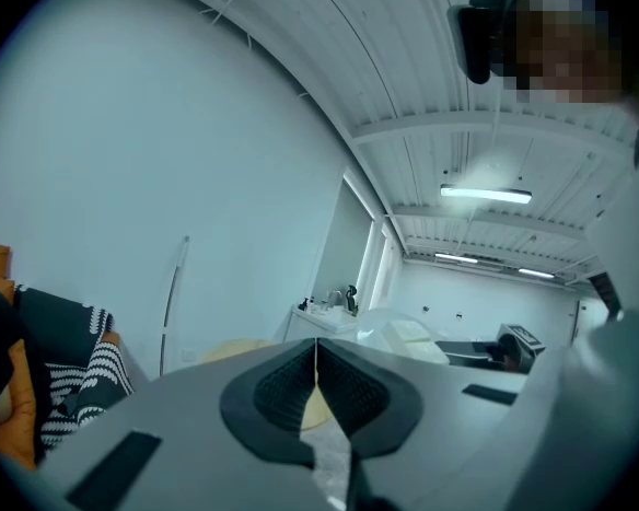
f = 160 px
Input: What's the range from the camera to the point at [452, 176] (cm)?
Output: around 182.8 centimeters
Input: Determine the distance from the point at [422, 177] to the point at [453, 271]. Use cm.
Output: around 384.7 centimeters
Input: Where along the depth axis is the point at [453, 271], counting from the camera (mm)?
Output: around 4359 millimeters
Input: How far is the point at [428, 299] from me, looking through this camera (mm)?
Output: around 4582 millimeters
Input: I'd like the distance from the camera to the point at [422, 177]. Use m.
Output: around 2.130 meters
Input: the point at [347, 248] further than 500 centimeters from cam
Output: no
